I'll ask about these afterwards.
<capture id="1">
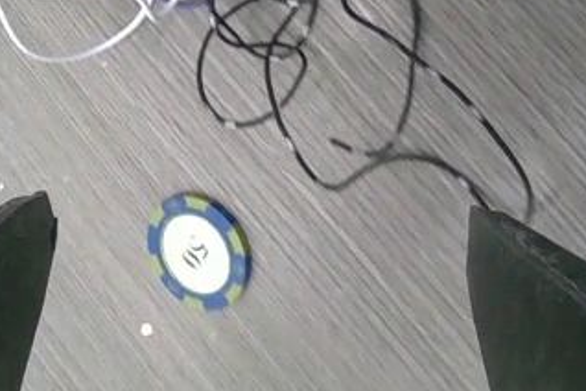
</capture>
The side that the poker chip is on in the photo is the left.
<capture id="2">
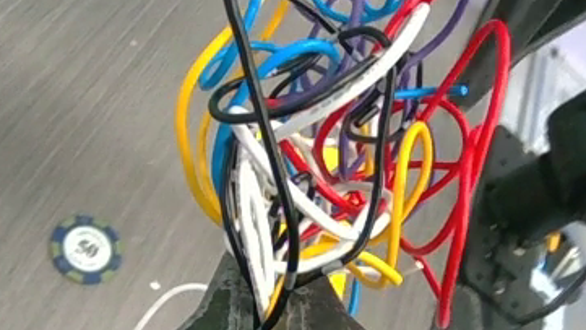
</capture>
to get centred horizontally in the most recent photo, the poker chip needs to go right.
